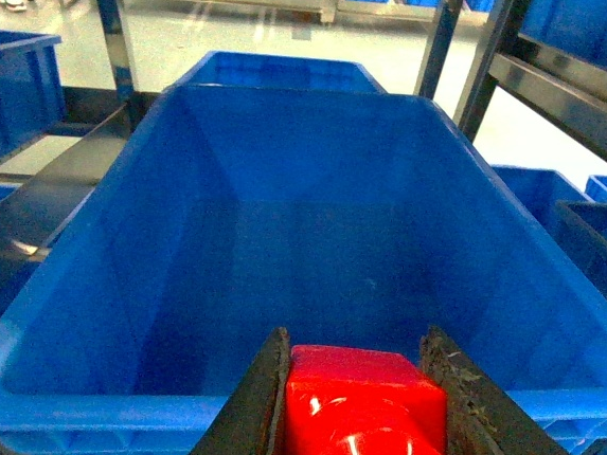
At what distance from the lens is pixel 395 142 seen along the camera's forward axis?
569 millimetres

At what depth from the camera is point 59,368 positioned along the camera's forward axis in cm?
23.3

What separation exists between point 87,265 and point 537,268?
0.993ft

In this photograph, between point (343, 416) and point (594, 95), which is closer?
point (343, 416)

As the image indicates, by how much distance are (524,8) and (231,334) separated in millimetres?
816

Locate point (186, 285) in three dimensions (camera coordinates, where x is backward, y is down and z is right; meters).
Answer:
(-0.478, 0.065, -0.131)

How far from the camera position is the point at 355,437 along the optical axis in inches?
2.71

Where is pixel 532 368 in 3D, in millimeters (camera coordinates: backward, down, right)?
(-287, 98, 157)

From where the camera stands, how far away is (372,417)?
0.238ft

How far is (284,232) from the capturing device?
1.856ft

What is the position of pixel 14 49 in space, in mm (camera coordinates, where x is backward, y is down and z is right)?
(-727, -299, -484)

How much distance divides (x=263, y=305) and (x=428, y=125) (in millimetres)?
295

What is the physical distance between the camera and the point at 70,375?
9.68 inches

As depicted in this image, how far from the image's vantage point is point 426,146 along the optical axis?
1.727 feet

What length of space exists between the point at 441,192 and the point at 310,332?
21.2cm

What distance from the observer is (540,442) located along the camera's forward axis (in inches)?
2.52

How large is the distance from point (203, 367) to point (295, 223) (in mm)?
242

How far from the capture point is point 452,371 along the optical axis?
7.6 cm

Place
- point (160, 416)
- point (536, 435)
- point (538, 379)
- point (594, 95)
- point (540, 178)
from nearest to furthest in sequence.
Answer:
point (536, 435)
point (160, 416)
point (538, 379)
point (594, 95)
point (540, 178)

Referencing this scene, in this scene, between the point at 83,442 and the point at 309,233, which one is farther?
the point at 309,233

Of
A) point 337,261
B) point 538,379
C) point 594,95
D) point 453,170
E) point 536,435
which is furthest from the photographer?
point 594,95

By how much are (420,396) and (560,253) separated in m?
0.261

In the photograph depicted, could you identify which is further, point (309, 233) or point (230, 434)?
point (309, 233)
